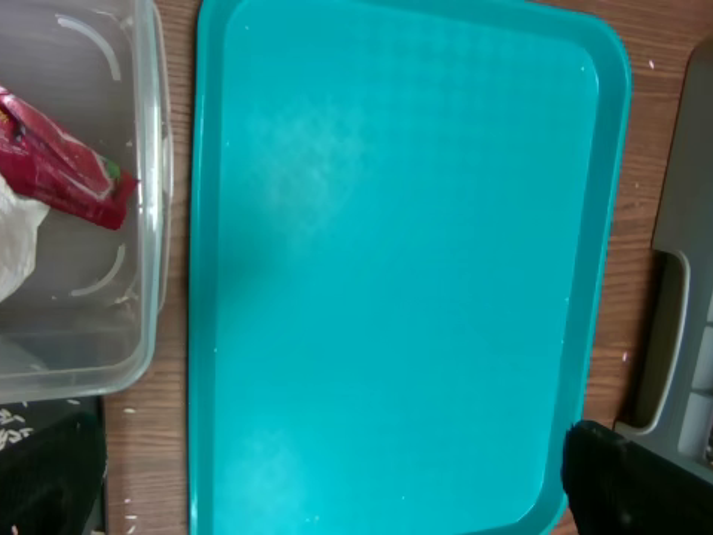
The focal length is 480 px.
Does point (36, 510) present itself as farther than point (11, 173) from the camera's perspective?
No

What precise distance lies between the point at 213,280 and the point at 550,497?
1.090 ft

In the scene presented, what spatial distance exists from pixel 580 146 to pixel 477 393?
20.2cm

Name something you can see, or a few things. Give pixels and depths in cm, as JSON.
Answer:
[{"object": "red wrapper", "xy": [23, 127], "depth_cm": 22.3}]

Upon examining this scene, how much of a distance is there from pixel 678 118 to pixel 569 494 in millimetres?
410

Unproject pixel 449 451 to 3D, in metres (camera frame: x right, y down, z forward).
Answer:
(0.071, 0.142, 0.375)

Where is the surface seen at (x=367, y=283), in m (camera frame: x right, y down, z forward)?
(0.007, 0.011, 0.329)

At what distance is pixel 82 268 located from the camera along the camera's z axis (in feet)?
0.866

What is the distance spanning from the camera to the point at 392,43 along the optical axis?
1.006 feet

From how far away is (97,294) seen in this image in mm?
269

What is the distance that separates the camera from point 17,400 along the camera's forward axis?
0.177 meters

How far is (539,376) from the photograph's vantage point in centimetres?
39.2

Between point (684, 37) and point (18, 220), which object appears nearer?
point (18, 220)

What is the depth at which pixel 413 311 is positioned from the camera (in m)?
0.344

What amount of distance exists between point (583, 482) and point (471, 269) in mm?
270

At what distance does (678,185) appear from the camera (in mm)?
398

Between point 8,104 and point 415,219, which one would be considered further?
point 415,219

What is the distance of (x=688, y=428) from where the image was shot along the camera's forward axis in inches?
14.99
